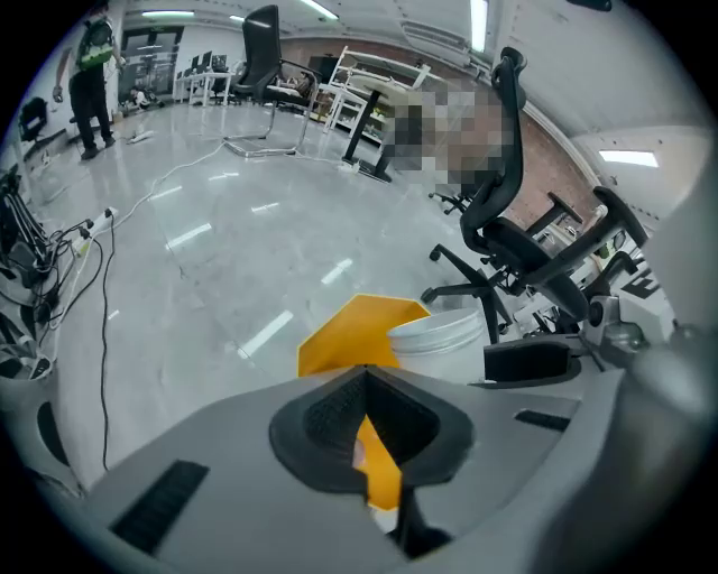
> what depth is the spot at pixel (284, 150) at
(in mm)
1005
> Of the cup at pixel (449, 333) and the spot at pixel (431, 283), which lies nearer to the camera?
cup at pixel (449, 333)
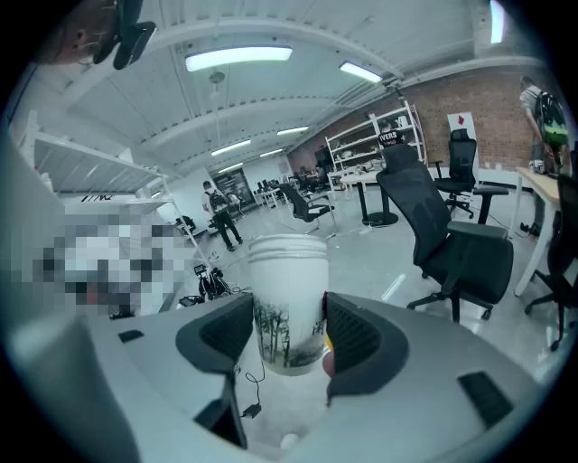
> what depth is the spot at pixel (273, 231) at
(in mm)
3148
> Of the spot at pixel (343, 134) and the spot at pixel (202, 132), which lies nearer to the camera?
spot at pixel (202, 132)
